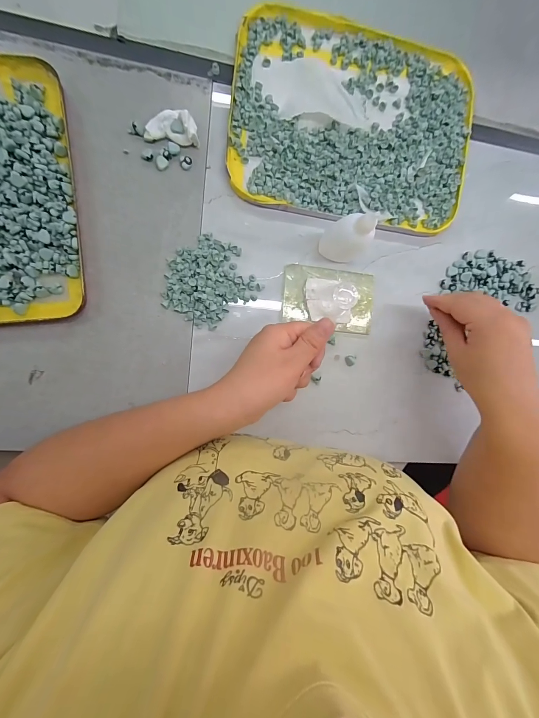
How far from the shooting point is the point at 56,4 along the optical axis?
0.288m

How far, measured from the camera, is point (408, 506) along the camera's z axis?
247 mm

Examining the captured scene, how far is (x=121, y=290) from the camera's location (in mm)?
301

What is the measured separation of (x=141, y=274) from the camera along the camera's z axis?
0.305 meters

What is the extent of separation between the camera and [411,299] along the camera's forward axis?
14.44 inches

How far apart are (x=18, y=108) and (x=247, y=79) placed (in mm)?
220

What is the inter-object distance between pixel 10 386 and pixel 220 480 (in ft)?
0.782

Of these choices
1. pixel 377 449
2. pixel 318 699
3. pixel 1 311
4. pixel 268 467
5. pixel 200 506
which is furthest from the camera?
pixel 377 449

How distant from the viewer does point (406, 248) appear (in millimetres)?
365

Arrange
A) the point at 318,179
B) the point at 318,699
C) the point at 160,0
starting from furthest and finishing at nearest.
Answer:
the point at 160,0
the point at 318,179
the point at 318,699

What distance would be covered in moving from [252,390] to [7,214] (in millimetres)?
275

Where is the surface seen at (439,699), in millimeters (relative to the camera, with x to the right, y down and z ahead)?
(86, 172, 158)

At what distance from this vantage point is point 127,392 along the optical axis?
0.320 meters

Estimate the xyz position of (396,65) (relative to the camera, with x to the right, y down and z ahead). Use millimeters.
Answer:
(142, -331, 341)

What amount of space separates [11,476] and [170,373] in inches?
6.08

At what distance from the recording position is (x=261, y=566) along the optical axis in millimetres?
192

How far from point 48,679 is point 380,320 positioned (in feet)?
1.239

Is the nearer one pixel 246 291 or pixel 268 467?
pixel 268 467

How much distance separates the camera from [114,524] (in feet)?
0.710

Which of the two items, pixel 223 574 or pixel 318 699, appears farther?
pixel 223 574

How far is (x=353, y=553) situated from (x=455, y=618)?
6.8 cm

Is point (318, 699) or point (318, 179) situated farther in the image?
point (318, 179)

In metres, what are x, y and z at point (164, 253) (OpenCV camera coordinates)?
(-0.110, -0.110, 0.312)
